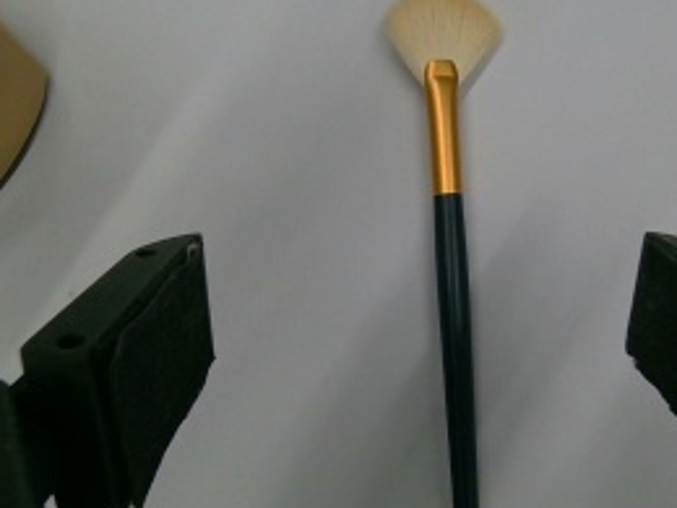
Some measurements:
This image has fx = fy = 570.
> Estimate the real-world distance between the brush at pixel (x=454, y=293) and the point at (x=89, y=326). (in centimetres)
8.8 cm.
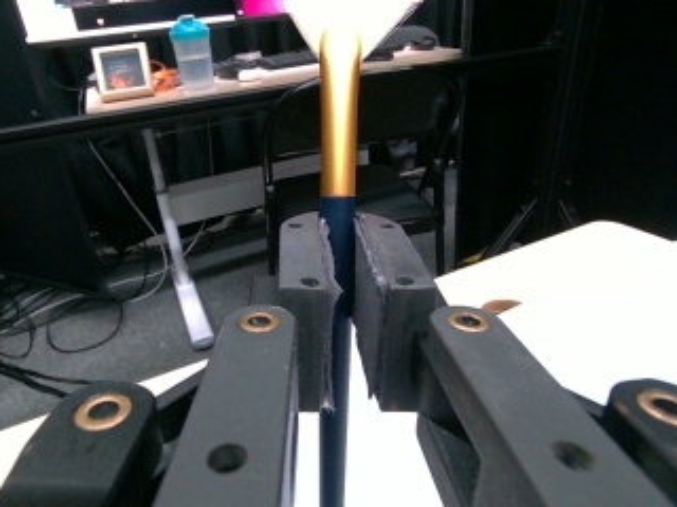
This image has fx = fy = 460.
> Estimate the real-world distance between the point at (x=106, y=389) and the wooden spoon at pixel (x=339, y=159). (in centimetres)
6.4 cm.
